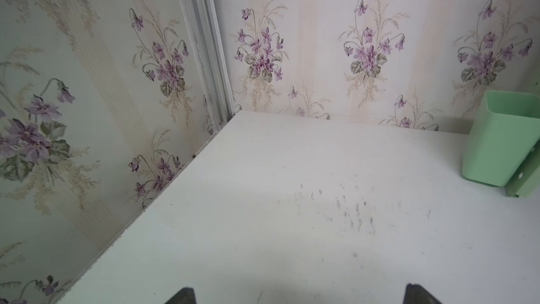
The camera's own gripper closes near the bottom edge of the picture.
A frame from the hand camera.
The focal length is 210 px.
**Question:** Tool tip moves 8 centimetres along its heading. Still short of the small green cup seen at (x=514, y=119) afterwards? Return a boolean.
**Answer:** True

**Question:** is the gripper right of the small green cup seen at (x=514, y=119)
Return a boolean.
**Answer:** False

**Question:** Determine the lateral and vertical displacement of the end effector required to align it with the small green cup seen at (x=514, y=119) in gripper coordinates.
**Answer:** 25.7 centimetres to the right, 3.0 centimetres up

